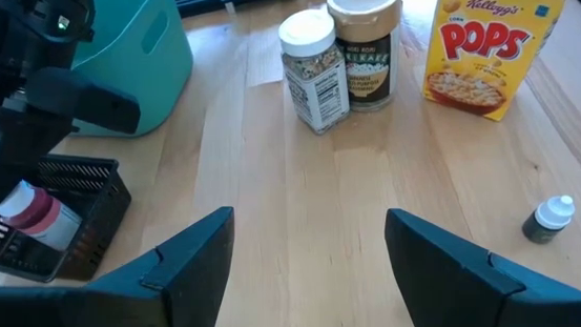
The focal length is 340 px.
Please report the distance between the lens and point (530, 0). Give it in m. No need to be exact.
0.23
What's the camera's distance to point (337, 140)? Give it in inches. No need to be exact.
13
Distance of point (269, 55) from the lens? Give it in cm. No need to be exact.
43
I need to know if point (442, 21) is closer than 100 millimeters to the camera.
No.
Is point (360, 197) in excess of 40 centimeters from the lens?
No.
